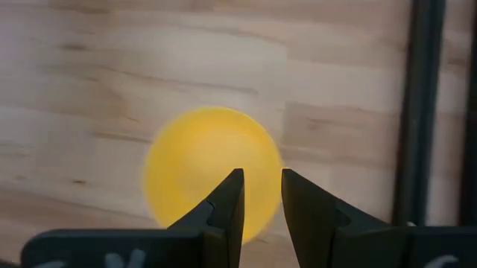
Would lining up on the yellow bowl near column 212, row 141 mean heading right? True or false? false
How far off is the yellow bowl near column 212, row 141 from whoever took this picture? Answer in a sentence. Measured from the camera, the yellow bowl near column 212, row 141 is 9.9in away.
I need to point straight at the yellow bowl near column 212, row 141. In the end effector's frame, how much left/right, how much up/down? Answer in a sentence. Aligning the claw with the yellow bowl near column 212, row 141 in the gripper frame takes 1.5in to the left and 1.6in down.
